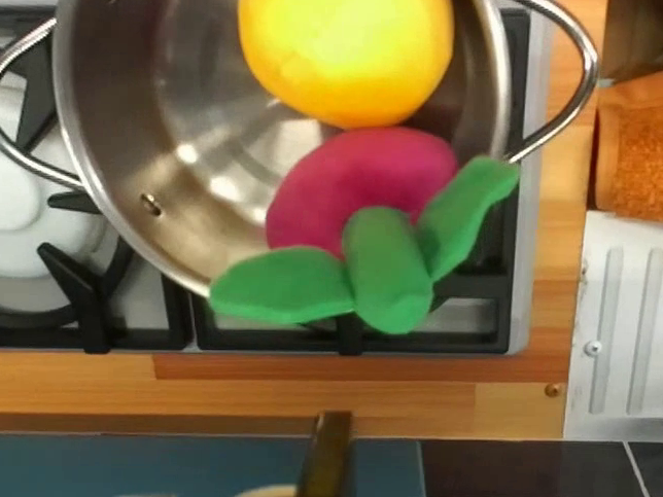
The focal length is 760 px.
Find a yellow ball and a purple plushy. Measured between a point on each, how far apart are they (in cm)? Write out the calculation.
Yellow ball: pixel (346, 46), depth ~ 20.4 cm
Purple plushy: pixel (383, 167), depth ~ 21.7 cm
Offset in the image plane ~ 3.0 cm
Depth offset = 21.7 - 20.4 = 1.3 cm
Distance = sqrt(offset in the image plane**2 + depth offset**2) = sqrt(3.0**2 + 1.3**2) = 3.3 cm
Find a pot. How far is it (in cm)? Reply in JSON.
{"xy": [186, 144], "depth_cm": 26.0}
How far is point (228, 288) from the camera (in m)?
0.188
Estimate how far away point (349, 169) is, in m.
0.219
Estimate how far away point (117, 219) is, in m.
0.229
